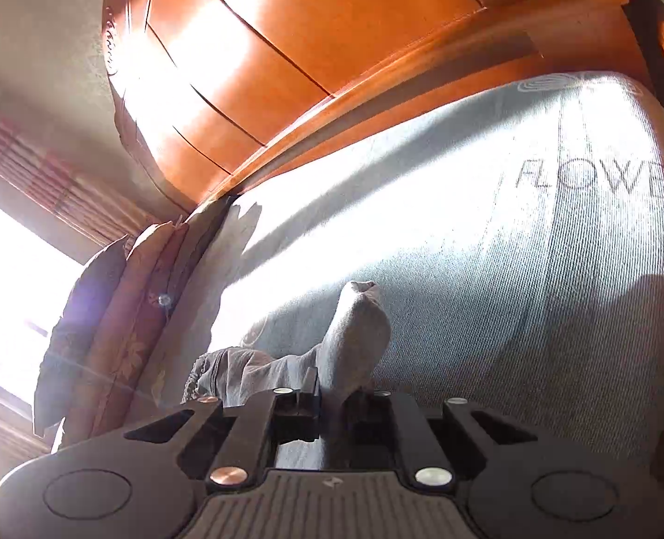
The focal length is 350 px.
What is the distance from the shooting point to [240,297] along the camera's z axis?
0.462 metres

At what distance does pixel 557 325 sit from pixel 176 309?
35.76 inches

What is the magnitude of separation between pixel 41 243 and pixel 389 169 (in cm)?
287.2

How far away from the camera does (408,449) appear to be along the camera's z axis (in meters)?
0.064

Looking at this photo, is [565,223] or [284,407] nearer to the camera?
[284,407]

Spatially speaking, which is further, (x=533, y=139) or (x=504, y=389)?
(x=533, y=139)

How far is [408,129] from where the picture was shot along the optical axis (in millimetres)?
340

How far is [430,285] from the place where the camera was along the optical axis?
201mm

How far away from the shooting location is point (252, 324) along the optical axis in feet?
1.243

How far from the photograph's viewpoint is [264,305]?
0.380 m

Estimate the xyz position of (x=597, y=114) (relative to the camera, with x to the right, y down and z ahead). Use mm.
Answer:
(166, -102, 154)

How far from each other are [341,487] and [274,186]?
630 mm

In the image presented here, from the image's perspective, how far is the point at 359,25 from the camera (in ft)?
0.940

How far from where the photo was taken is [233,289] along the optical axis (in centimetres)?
51.0

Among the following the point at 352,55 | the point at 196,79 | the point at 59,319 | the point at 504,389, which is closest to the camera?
the point at 504,389

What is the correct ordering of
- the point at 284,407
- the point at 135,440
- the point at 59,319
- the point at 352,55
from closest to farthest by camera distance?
1. the point at 135,440
2. the point at 284,407
3. the point at 352,55
4. the point at 59,319

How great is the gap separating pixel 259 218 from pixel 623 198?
55.7 cm

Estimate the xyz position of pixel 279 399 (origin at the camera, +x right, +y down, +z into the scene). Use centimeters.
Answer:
(-1.5, 3.7, 9.3)

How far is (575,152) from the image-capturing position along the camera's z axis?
0.159m

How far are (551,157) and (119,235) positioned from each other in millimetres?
2561

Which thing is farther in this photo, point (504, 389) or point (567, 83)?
point (567, 83)

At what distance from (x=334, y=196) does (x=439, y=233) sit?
0.191 metres

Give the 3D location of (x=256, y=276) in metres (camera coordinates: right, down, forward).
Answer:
(-0.101, 0.008, 0.456)
